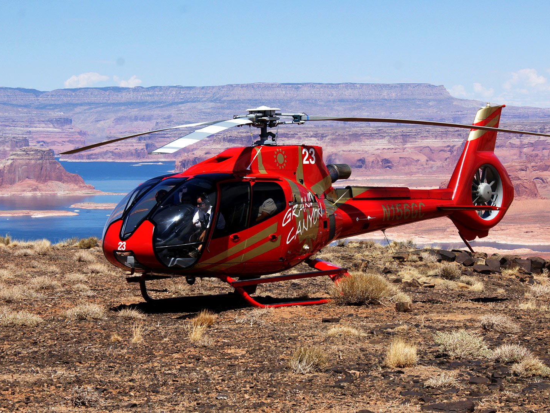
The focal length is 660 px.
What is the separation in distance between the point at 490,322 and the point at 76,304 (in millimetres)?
7488

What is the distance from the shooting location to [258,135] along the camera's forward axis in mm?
12676

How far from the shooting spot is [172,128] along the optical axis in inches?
394

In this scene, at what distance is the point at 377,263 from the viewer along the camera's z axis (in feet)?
68.8

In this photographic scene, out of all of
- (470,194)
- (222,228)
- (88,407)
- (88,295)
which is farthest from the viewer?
(470,194)

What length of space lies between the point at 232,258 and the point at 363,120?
11.0 ft

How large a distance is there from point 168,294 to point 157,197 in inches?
152

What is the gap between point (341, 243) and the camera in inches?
1088

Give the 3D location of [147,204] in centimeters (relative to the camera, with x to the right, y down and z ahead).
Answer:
(-214, -4, 1108)

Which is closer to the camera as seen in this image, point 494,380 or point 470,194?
point 494,380

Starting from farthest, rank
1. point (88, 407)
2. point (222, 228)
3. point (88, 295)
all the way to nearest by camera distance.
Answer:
point (88, 295), point (222, 228), point (88, 407)

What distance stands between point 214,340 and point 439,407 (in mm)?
3816

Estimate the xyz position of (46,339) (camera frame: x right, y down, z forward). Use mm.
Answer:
(-3299, 1921, 9507)

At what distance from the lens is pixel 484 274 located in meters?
19.3

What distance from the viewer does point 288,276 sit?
12.7m

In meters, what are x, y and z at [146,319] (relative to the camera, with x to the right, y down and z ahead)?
(-2.16, 1.89, 11.09)

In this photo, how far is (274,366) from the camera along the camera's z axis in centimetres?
820

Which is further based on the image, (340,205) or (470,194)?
(470,194)

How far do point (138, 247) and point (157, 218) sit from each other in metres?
0.58

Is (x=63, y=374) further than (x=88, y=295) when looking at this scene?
No

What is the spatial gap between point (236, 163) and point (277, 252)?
5.93 ft

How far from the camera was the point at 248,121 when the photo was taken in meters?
12.1

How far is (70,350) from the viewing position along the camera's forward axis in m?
8.90
